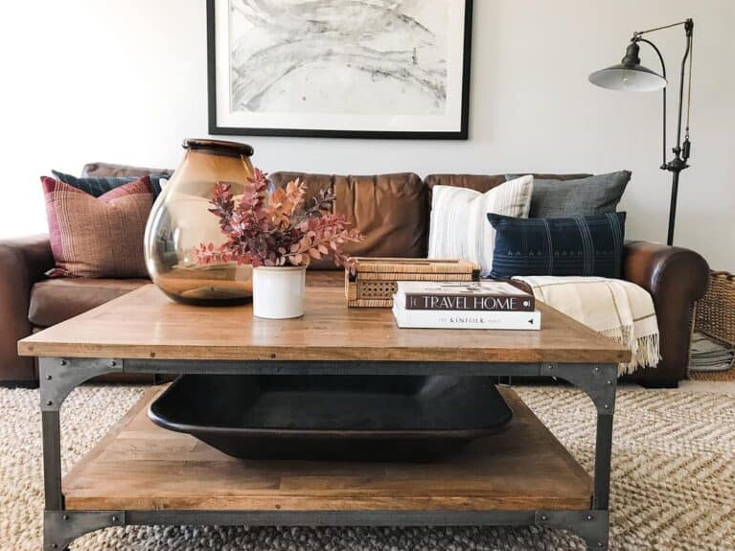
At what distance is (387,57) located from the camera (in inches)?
102

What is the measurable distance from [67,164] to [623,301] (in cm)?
258

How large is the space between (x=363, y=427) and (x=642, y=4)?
8.94 feet

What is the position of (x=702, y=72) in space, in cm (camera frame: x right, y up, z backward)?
(170, 103, -262)

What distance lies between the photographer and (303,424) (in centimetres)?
102

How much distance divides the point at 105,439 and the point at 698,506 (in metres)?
1.27

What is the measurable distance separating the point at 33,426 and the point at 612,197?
7.42 feet

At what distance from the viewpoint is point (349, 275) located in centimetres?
110

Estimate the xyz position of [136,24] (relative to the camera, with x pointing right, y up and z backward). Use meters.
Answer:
(-1.13, 1.23, -2.53)

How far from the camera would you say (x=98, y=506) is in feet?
2.68

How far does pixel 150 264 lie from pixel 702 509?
1324 mm

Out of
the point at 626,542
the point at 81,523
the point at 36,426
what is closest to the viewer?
the point at 81,523

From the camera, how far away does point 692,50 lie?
2.60 m

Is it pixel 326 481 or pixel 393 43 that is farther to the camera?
pixel 393 43

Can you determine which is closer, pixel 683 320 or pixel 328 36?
pixel 683 320

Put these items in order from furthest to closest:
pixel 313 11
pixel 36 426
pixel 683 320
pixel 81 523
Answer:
pixel 313 11 > pixel 683 320 > pixel 36 426 > pixel 81 523

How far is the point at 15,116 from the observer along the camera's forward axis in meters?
2.53

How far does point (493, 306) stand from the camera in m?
0.93

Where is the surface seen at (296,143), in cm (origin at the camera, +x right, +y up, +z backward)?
(-36, 67, -263)

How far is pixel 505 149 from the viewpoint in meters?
2.66

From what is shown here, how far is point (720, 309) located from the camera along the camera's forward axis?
231 centimetres

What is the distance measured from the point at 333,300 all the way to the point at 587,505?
0.65 metres

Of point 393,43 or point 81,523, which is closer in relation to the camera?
point 81,523
